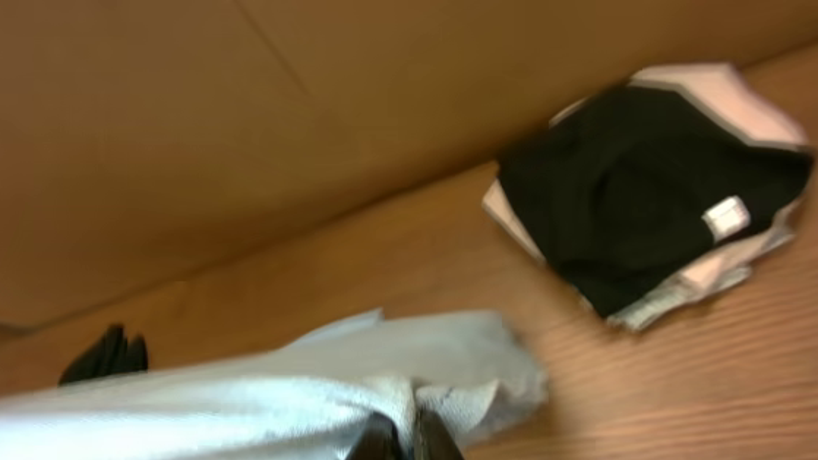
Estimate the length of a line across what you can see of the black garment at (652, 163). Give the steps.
Real size ≈ 18.6 cm
Edge pixels: (612, 90), (702, 254)
Apparent size = √((702 − 612)² + (254 − 90)²) = 187 px
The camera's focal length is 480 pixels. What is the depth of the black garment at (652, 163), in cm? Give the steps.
Depth = focal length × real size ÷ apparent size = 480 × 18.6 ÷ 187 = 47.7 cm
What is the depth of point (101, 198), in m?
0.61
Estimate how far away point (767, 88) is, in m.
0.57
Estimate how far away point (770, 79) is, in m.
0.58
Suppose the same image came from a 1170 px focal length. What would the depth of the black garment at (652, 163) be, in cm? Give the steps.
Depth = focal length × real size ÷ apparent size = 1170 × 18.6 ÷ 187 = 116.4 cm
